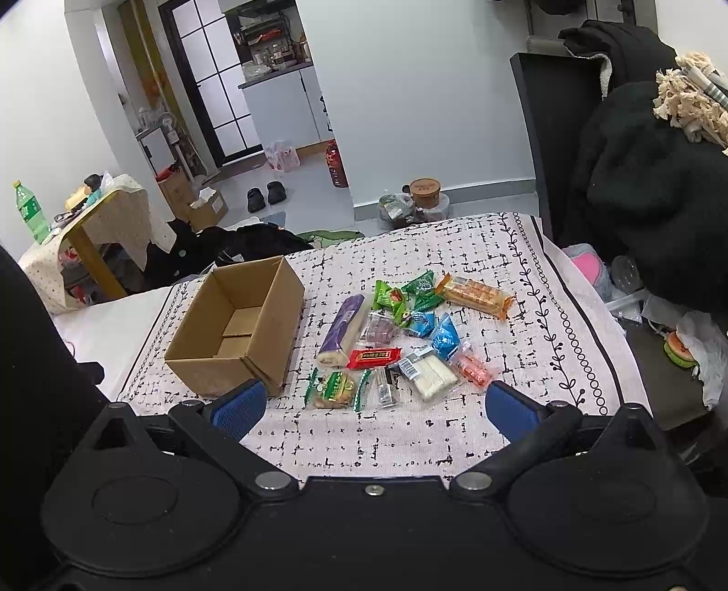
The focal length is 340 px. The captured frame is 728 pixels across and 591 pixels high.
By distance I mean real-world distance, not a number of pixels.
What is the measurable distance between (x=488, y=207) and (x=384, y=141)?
0.572 metres

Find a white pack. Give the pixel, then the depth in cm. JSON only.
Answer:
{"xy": [427, 370], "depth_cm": 38.9}

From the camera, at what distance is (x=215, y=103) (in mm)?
2689

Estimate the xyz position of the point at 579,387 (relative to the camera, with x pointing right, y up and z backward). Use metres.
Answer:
(0.240, -0.102, -0.317)

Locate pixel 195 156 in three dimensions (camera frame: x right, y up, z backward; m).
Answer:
(-1.674, 1.371, -2.890)

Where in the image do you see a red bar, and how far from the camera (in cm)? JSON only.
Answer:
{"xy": [374, 358], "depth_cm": 43.5}

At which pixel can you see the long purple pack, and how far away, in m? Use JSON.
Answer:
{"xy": [342, 331], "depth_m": 0.469}

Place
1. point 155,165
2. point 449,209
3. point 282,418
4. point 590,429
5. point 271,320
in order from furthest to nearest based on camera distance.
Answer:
point 155,165
point 449,209
point 271,320
point 282,418
point 590,429

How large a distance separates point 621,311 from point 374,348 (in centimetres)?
36.6

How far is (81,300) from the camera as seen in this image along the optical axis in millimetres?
1227

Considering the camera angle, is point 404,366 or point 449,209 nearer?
point 404,366

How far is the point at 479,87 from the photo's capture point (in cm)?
120.7

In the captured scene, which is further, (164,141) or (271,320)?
(164,141)

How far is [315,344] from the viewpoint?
50.5 cm

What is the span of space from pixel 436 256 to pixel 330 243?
1.050 metres

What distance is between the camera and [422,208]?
1443 mm

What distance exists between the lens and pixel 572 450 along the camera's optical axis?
0.074 m

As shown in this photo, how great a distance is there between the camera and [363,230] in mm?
1579

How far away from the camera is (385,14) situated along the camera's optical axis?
101.2cm

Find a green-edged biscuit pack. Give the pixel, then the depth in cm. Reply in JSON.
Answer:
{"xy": [334, 390], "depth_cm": 41.3}

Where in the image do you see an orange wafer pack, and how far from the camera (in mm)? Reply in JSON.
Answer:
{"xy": [475, 295], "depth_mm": 443}

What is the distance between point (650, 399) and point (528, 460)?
0.407 m
